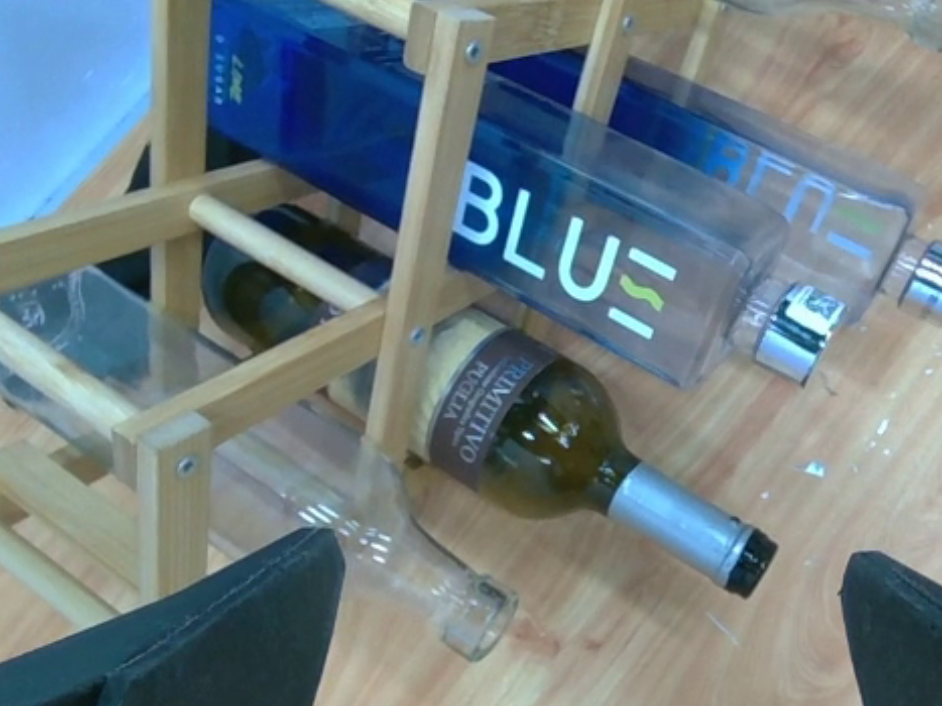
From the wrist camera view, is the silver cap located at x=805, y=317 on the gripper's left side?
no
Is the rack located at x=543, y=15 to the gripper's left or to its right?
left
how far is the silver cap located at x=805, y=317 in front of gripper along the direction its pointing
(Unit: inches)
5.9
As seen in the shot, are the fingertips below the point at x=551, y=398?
yes
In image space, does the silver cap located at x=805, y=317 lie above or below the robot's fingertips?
above
